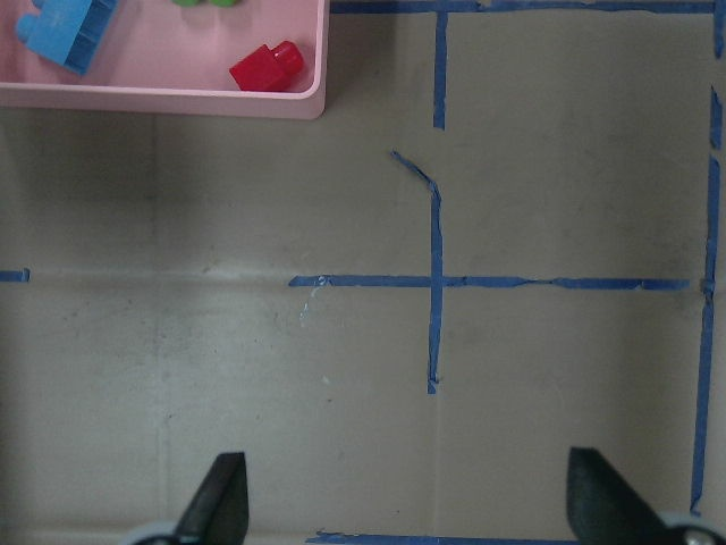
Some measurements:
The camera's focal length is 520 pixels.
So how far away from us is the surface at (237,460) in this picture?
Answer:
138 millimetres
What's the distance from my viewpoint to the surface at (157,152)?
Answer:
468 millimetres
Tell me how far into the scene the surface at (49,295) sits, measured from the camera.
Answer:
479 millimetres
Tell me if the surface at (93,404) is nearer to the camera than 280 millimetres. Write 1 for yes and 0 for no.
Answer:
0
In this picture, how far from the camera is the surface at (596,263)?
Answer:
460 millimetres
